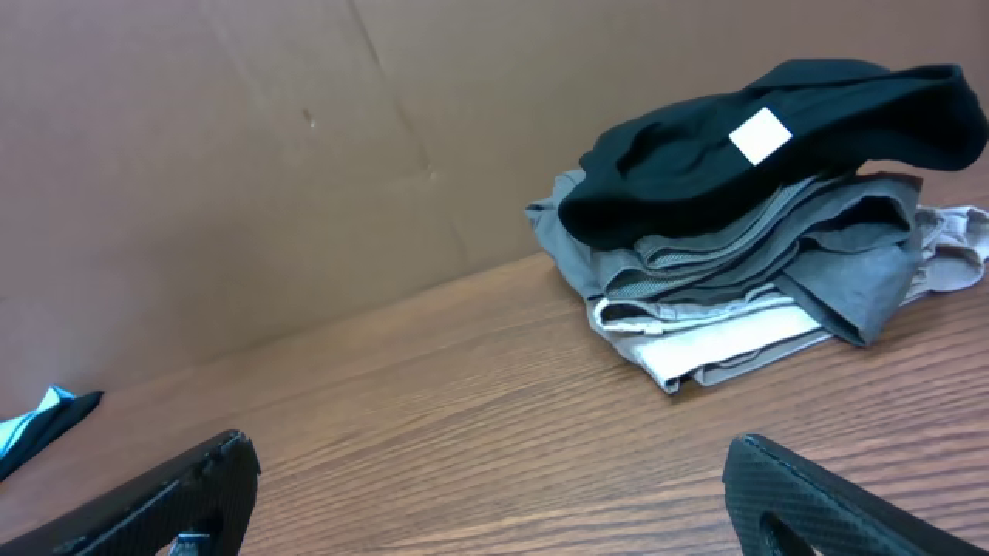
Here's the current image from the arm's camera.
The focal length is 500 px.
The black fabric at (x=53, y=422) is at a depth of 691 millimeters.
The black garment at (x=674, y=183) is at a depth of 322 millimeters.
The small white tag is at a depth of 305 millimeters.
